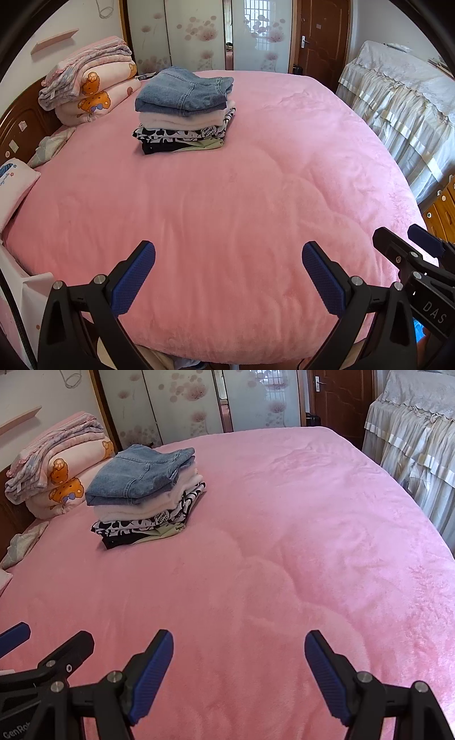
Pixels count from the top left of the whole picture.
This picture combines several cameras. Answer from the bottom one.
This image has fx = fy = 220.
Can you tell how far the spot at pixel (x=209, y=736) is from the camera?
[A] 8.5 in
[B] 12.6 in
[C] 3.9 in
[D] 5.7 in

A

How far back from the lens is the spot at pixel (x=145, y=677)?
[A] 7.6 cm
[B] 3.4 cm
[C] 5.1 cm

A

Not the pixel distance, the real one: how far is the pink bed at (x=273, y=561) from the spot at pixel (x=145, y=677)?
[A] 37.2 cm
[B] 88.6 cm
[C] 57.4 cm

A

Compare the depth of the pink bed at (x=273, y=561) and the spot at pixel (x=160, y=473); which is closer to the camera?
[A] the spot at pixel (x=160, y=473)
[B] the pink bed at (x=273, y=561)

B

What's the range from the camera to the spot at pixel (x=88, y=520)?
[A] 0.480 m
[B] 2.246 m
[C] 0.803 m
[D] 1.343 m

C

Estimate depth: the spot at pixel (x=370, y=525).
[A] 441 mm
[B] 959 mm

A

